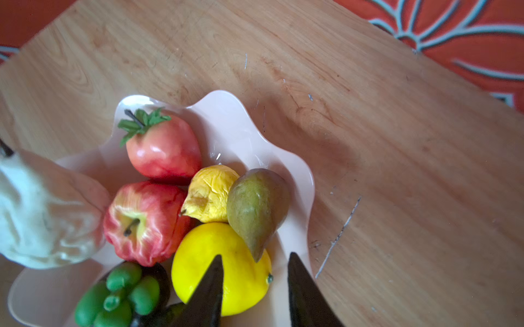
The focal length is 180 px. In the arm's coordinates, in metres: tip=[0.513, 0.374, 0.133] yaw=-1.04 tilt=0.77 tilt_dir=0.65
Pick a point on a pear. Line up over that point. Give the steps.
Pear: at (259, 199)
Going straight down, the gripper lands at: (262, 255)
Offset right in the image ≈ -0.002 m
Offset up in the image ≈ 0.034 m
Image right, in the arm's axes = (cos(yaw), sin(yaw)) = (cos(-1.04), sin(-1.04)) = (0.506, -0.862)
Image up, in the arm's axes = (-sin(yaw), cos(yaw)) = (0.862, 0.506)
Move = offset right * image right + offset up * image up = -0.002 * (0.506, -0.862) + 0.034 * (0.862, 0.506) = (0.028, 0.019) m
Target = tip + move = (0.513, 0.374) + (0.028, 0.019) = (0.541, 0.393) m
Length of the move = sqrt(0.028^2 + 0.019^2) = 0.034 m
Lined up to begin with (within 0.02 m)? 0.034 >= 0.02, so no
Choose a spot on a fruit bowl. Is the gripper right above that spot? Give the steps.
Fruit bowl: at (46, 293)
Going straight down, the gripper lands at: (262, 255)
Offset right in the image ≈ -0.192 m
Offset up in the image ≈ -0.039 m
Image right, in the arm's axes = (cos(yaw), sin(yaw)) = (cos(-1.04), sin(-1.04)) = (0.506, -0.862)
Image up, in the arm's axes = (-sin(yaw), cos(yaw)) = (0.862, 0.506)
Move = offset right * image right + offset up * image up = -0.192 * (0.506, -0.862) + (-0.039) * (0.862, 0.506) = (-0.131, 0.146) m
Target = tip + move = (0.513, 0.374) + (-0.131, 0.146) = (0.382, 0.520) m
Length of the move = sqrt((-0.131)^2 + 0.146^2) = 0.196 m
Lined up (within 0.02 m)? 0.196 >= 0.02, so no
